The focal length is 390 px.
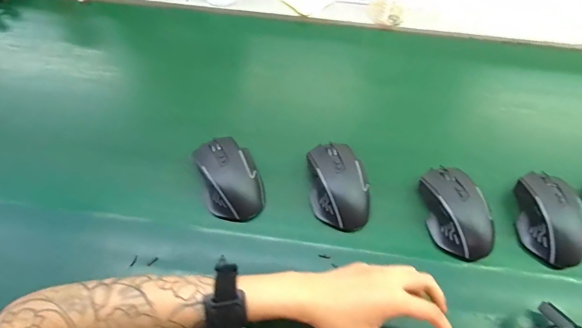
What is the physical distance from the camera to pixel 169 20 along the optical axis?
0.711 meters

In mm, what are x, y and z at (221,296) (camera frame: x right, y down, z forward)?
(-60, 114, 327)

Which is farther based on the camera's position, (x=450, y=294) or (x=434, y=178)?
(x=434, y=178)

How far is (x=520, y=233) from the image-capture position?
478 mm

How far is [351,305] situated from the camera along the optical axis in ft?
1.121

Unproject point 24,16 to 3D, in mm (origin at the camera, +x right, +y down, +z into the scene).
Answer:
(-482, -266, 696)

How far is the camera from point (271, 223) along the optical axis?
47.5cm

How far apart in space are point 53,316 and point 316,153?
328mm

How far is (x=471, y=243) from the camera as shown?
1.466 ft

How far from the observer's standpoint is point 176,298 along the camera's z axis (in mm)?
323

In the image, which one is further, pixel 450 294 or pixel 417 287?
pixel 450 294

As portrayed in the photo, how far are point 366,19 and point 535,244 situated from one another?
43.0cm

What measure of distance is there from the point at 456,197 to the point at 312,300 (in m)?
0.223

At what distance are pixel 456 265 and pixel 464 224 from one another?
0.050 meters

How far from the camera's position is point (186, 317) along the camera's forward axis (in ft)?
1.055

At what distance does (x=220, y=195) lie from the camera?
0.466 m

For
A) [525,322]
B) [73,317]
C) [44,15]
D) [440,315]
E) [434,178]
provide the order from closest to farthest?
1. [73,317]
2. [440,315]
3. [525,322]
4. [434,178]
5. [44,15]

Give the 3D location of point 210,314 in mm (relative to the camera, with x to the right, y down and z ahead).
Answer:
(-69, 129, 325)

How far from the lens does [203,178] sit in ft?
1.565

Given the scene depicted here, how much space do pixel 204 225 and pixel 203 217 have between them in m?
0.010

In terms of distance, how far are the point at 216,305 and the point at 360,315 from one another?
0.127m

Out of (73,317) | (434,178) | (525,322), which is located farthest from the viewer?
(434,178)

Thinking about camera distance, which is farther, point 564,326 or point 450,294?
point 450,294
